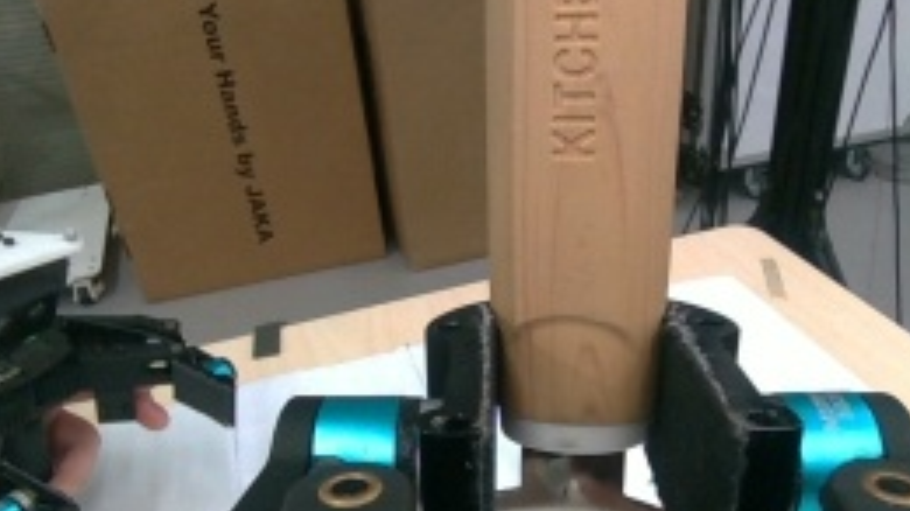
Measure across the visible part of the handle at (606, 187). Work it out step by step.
True size ≈ 2.4 cm
Opposite edges: (491, 187), (673, 187)
Size in the image = 673 − 491 = 182 px
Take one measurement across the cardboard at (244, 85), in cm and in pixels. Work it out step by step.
True size ≈ 61.9 cm
Opposite edges: (78, 111), (355, 69)
Size in the image = √((355 − 78)² + (111 − 69)²) = 280 px
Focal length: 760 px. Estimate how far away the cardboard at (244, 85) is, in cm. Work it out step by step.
Distance from the camera = focal length × true size ÷ size in the image = 760 × 61.9 ÷ 280 = 168.0 cm
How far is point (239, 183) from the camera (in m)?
1.85
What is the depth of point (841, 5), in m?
1.18
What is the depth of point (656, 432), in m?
0.11
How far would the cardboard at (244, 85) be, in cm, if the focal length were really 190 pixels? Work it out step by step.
Distance from the camera = focal length × true size ÷ size in the image = 190 × 61.9 ÷ 280 = 42.0 cm
